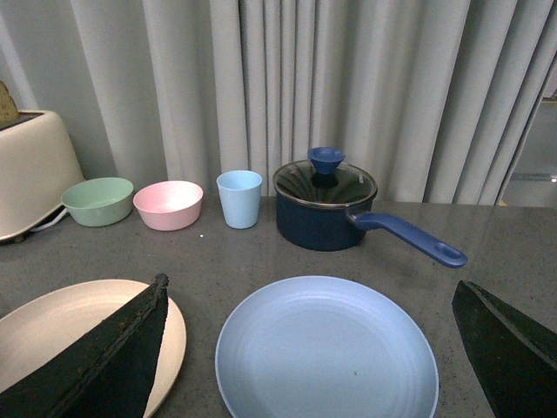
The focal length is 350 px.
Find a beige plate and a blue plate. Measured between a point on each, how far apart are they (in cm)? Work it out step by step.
Beige plate: at (52, 321), depth ≈ 40.4 cm
Blue plate: at (325, 358), depth ≈ 37.6 cm
Offset in the image plane ≈ 31.9 cm
Depth offset = 40.4 − 37.6 = 2.8 cm
Distance = √(offset in the image plane² + depth offset²) = √(31.9² + 2.8²) = 32.0 cm
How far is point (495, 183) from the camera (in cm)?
67.5
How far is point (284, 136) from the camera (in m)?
0.635
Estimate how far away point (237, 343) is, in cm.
37.9
